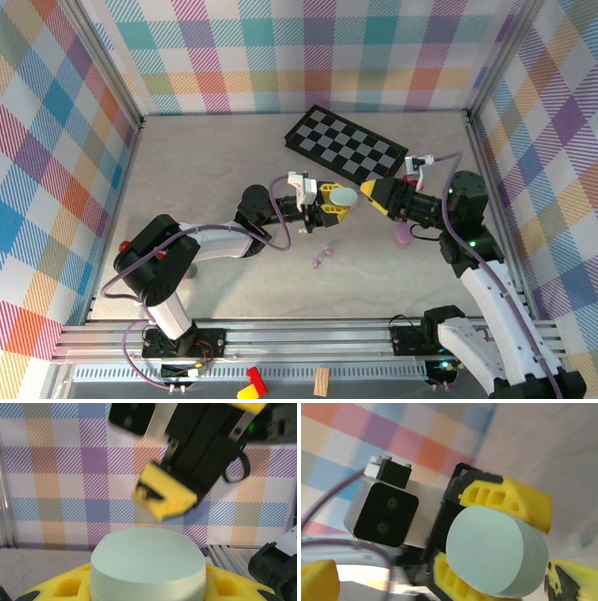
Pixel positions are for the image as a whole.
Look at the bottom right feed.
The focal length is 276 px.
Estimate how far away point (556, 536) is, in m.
0.459
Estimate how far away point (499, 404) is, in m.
0.846
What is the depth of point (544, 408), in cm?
63.0
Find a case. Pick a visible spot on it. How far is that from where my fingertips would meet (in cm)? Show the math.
Where the fingertips would meet: at (441, 574), depth ~ 9.3 cm
Case: at (496, 550), depth ~ 13.3 cm
Ahead = object depth - fingertip depth = 13.3 - 9.3 = 4.0 cm
Right of the fingertips ~ 2.7 cm
Down from the fingertips ~ 0.4 cm
Distance = sqrt(ahead**2 + right**2 + down**2) = sqrt(4.0**2 + 2.7**2 + 0.4**2) = 4.8 cm
